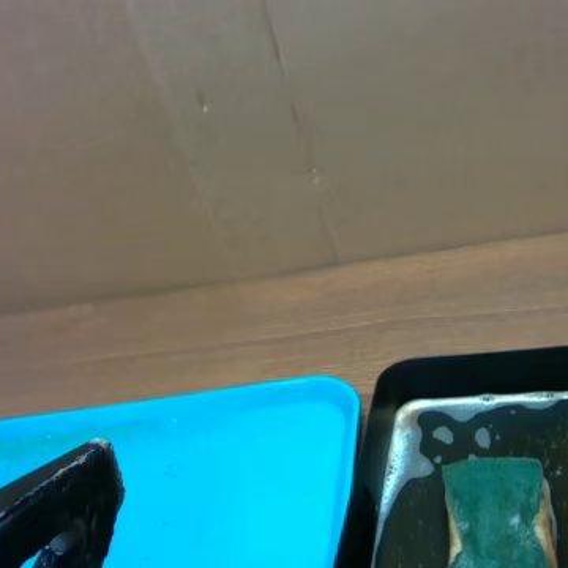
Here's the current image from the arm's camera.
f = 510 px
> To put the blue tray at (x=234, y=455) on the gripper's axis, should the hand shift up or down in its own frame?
Down.
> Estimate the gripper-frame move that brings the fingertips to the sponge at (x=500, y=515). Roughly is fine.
7 cm to the right / 14 cm down / 11 cm forward.
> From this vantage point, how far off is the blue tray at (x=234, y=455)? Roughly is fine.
38 cm.
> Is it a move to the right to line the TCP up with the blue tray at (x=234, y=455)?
No.
